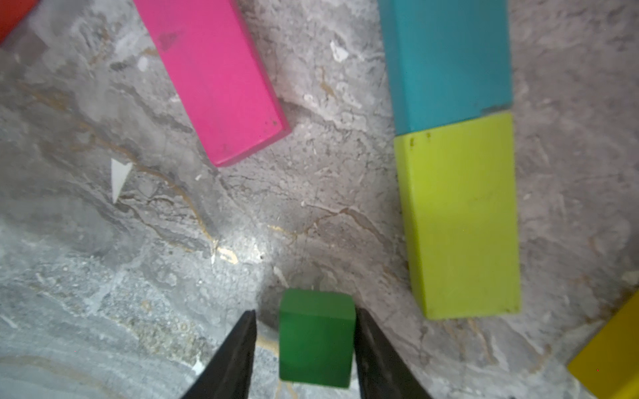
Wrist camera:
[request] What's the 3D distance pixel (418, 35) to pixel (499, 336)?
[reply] 111 mm
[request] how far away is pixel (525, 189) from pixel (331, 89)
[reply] 78 mm
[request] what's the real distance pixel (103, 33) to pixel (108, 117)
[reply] 30 mm
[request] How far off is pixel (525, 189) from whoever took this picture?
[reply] 81 mm
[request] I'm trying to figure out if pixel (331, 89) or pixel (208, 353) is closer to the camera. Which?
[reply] pixel (331, 89)
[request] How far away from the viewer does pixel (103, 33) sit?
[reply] 89 mm
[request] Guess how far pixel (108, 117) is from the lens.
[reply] 95 mm
